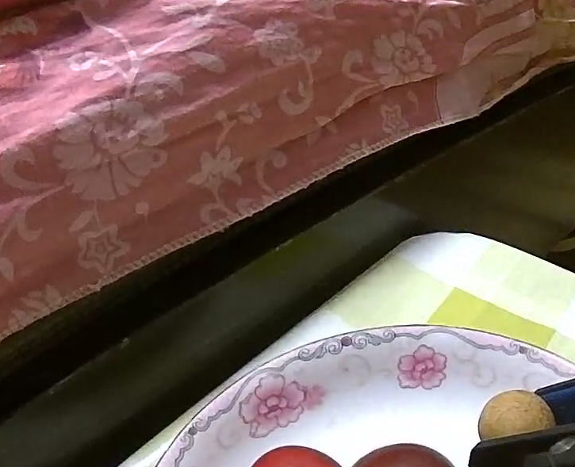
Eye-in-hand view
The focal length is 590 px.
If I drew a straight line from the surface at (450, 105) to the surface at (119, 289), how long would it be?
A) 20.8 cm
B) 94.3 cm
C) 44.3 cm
A) 20.8 cm
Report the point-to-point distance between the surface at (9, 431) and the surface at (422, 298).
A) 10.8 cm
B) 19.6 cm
B) 19.6 cm
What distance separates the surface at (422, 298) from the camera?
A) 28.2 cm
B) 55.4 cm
A) 28.2 cm
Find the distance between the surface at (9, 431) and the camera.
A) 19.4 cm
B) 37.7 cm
A) 19.4 cm
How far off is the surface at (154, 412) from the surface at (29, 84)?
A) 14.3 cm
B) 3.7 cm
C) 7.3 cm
A) 14.3 cm
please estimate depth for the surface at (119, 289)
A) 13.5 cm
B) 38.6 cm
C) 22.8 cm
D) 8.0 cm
C) 22.8 cm
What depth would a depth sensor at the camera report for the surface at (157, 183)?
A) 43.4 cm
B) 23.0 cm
B) 23.0 cm
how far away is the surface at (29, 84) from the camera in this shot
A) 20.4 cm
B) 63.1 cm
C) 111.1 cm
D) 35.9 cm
A) 20.4 cm
